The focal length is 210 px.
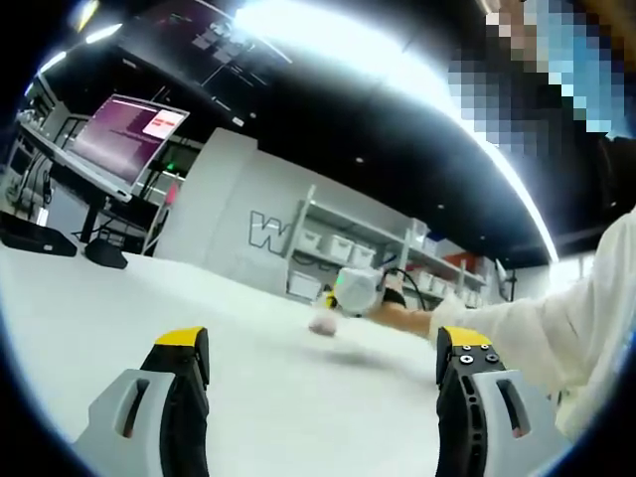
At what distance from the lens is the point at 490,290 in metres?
3.66

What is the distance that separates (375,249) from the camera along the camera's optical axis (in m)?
3.44

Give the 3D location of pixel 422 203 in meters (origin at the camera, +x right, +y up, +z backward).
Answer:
(1.823, 0.618, -3.398)

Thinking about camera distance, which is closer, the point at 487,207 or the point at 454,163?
the point at 454,163

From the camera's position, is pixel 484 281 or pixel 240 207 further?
pixel 484 281

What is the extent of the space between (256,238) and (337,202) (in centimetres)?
145.9

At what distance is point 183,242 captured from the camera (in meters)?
2.41

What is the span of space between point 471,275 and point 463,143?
2.76 meters

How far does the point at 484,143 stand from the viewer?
5.929ft

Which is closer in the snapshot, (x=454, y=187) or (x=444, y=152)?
(x=444, y=152)

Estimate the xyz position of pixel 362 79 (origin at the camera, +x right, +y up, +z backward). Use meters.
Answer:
(0.454, 1.718, -1.781)

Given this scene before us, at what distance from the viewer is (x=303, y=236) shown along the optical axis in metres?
2.70

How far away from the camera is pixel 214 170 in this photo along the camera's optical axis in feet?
8.89

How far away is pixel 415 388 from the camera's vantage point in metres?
0.21

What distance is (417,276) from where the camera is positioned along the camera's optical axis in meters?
3.24

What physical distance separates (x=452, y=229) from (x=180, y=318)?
15.115 ft

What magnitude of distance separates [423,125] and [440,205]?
5.554 feet

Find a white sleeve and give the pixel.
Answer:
[537, 328]
